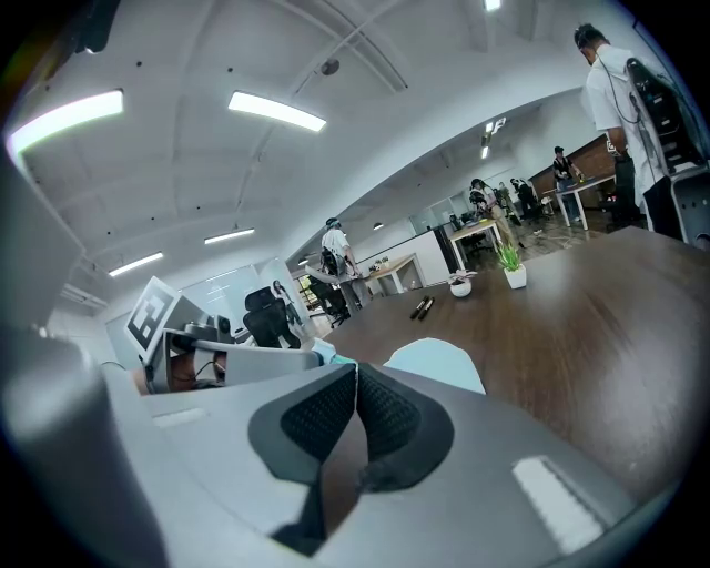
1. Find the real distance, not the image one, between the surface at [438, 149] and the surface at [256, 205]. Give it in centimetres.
My estimate is 413.2 cm.
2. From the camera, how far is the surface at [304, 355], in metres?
Close to 0.122 m.
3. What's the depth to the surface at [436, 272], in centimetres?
Close to 260.2 cm.
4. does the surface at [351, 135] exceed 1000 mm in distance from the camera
Yes
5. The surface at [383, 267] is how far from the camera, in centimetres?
That's 240.6 cm.
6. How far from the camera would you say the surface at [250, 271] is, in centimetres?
Roughly 448.8 cm from the viewpoint.
